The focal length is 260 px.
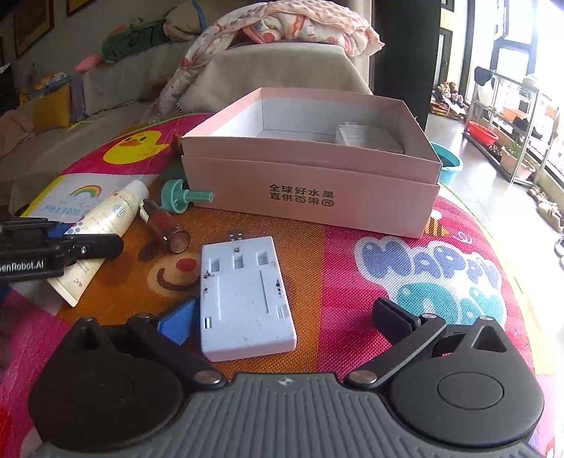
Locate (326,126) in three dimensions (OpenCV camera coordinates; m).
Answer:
(0.055, -0.153, 0.334)

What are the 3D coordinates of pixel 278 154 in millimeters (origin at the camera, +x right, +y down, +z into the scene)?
(-5, -58, 177)

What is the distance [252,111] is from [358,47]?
36.5 centimetres

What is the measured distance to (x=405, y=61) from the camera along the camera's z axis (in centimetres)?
70.5

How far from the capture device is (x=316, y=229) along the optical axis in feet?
0.672

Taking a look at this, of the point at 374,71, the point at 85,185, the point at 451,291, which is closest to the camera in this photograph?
the point at 451,291

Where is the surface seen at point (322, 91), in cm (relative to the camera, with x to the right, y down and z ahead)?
(4.8, -19.2, 30.5)

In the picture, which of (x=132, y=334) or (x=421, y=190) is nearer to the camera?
(x=132, y=334)

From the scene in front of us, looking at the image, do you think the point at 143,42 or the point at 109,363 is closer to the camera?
the point at 109,363

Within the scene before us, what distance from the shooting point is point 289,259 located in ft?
0.597

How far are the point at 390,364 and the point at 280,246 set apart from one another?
0.137 meters

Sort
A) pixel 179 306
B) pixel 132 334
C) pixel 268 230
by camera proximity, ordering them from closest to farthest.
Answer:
pixel 132 334, pixel 179 306, pixel 268 230

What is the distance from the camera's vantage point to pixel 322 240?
0.195 m

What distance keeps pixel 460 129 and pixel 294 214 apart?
2880 millimetres

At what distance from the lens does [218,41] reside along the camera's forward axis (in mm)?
386

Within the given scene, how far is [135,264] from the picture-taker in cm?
17.9

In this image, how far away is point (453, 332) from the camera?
0.253 ft

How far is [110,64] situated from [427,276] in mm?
1508

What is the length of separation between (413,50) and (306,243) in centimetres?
93.6

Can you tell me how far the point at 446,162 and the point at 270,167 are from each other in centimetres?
146.5

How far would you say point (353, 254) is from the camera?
18.4 cm

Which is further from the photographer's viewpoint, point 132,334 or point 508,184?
point 508,184

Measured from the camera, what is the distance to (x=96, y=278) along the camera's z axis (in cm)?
16.8
